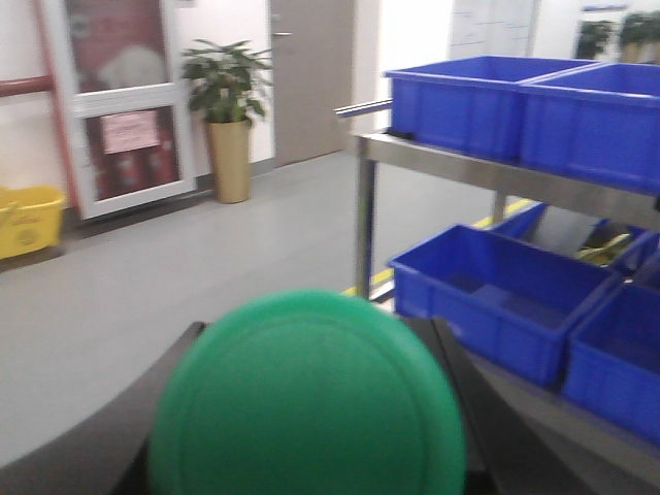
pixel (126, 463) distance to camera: 3 inches
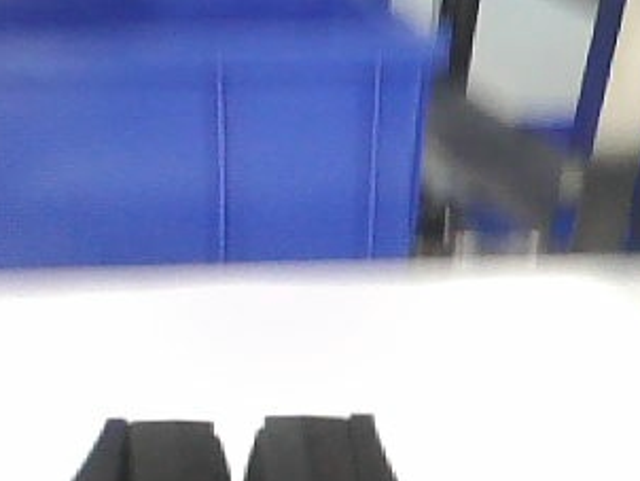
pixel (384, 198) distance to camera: 27 inches
